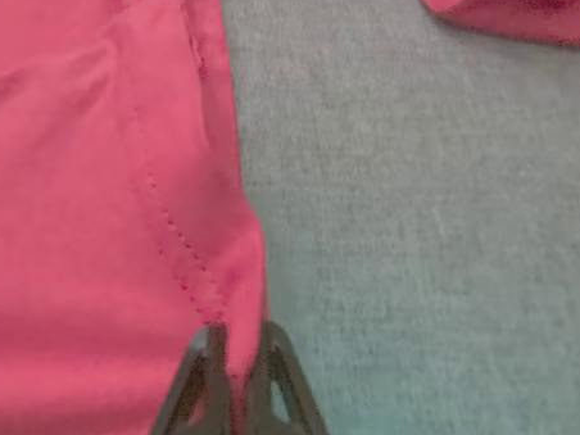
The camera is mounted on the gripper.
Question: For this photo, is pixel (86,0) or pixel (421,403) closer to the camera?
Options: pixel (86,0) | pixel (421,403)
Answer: pixel (421,403)

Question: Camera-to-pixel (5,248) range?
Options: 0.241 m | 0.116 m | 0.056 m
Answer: 0.116 m

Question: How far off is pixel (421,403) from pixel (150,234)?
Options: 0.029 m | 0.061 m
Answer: 0.061 m

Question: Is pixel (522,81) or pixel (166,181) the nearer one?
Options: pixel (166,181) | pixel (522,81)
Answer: pixel (166,181)

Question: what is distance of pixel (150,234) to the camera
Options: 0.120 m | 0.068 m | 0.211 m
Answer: 0.120 m

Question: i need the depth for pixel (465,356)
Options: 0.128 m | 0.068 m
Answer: 0.128 m

